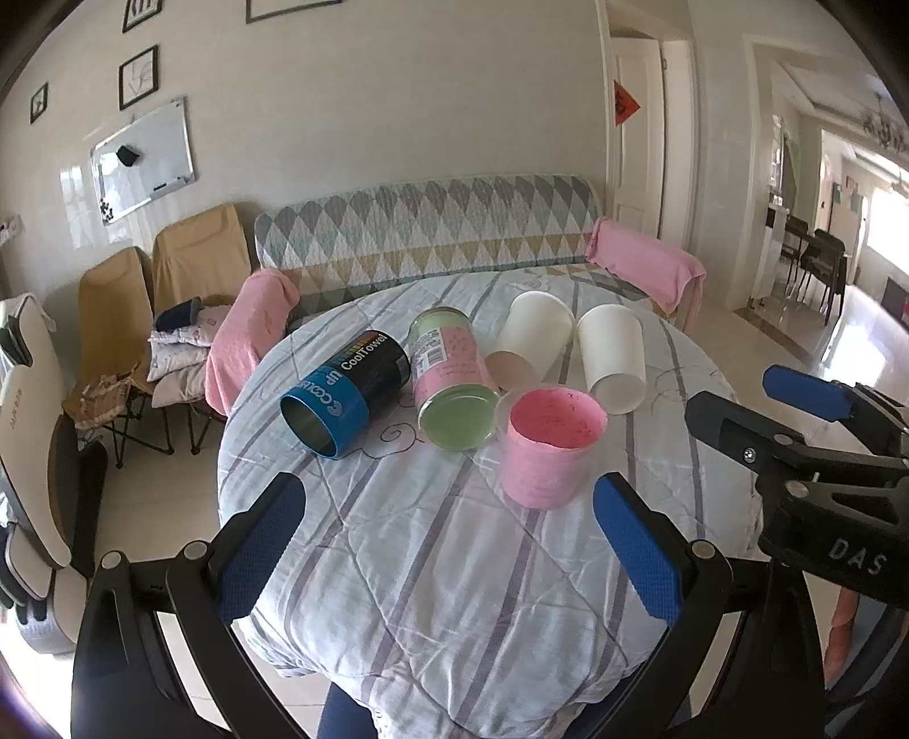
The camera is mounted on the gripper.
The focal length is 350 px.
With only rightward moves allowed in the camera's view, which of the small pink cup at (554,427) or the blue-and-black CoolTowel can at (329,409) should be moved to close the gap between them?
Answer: the blue-and-black CoolTowel can
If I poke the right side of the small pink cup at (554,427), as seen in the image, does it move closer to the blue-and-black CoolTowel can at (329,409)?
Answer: yes
